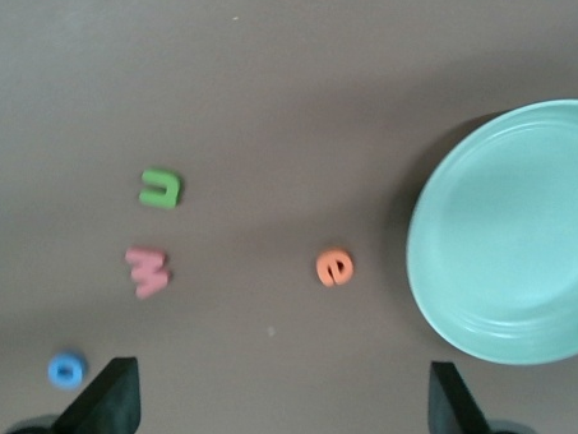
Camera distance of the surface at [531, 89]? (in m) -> 0.322 m
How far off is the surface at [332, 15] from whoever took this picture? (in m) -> 0.304 m
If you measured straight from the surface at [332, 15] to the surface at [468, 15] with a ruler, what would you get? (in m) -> 0.089 m
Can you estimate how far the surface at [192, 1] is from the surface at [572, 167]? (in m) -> 0.281 m
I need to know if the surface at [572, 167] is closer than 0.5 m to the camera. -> yes
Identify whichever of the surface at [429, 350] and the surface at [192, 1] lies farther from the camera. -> the surface at [429, 350]
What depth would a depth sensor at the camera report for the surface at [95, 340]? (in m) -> 0.378 m
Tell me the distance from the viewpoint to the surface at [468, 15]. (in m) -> 0.305 m
